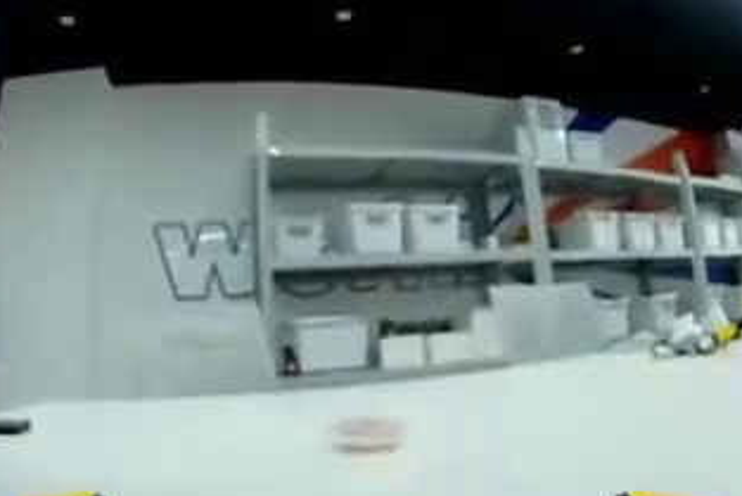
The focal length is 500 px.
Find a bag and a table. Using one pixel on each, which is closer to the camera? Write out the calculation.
Bag: at (371, 430), depth ≈ 57.0 cm
Table: at (306, 494), depth ≈ 35.6 cm
Comparison: 35.6 < 57.0
Answer: table
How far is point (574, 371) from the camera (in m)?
1.07
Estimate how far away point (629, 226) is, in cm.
318.0
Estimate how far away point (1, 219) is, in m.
2.44
